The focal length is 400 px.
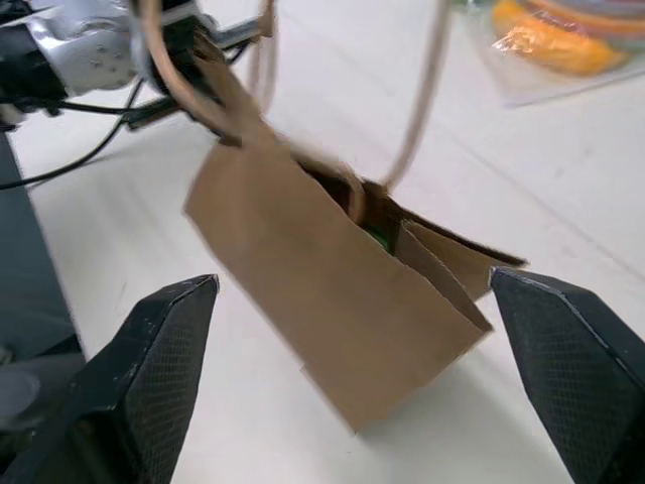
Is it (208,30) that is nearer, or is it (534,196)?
(208,30)

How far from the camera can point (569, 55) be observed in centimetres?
42.0

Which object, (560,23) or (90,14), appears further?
(560,23)

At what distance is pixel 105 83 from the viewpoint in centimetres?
29.7

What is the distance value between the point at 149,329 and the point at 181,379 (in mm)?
15

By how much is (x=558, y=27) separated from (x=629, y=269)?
0.939 feet

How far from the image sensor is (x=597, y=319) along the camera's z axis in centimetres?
6.8

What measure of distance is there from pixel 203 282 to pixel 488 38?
48.2cm

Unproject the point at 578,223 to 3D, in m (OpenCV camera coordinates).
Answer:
(0.225, -0.014, 0.332)

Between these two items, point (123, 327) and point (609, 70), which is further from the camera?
point (609, 70)

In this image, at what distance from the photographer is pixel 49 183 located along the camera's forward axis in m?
0.386

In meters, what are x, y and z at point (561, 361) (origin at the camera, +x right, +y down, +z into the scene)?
(0.047, 0.023, 0.074)

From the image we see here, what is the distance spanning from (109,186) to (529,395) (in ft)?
1.296

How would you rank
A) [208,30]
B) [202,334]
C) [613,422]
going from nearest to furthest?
[613,422]
[202,334]
[208,30]

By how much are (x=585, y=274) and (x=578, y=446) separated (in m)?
0.293

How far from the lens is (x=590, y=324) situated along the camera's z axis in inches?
2.64

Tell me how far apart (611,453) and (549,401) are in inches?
0.62

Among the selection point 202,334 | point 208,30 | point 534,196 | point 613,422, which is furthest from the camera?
point 534,196

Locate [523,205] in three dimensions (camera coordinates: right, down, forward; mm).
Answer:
(183, -30, 343)

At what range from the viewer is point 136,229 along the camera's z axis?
35.8 cm

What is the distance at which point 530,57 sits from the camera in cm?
42.8

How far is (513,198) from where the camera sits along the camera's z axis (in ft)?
1.140

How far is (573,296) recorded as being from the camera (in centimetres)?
7.3
